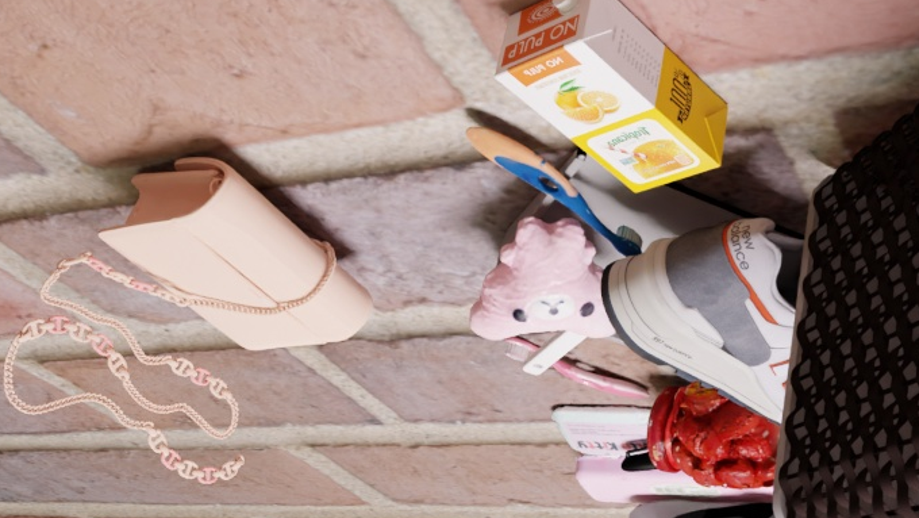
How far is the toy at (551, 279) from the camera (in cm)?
77.9
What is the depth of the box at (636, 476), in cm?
110.3
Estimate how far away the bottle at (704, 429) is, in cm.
96.8
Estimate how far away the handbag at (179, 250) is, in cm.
82.5
